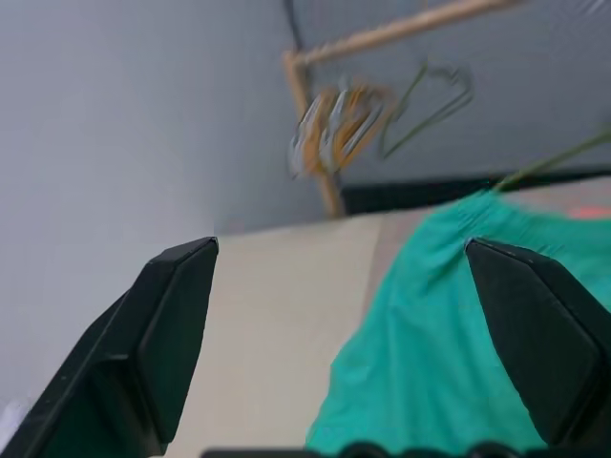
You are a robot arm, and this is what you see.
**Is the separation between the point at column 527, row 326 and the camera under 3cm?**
no

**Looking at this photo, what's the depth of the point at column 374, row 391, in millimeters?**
364mm

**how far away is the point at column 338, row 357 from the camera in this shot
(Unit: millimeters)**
422mm

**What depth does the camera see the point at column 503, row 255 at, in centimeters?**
9.0cm

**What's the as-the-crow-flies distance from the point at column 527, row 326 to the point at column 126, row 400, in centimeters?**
8.1cm

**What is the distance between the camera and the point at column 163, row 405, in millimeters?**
70mm

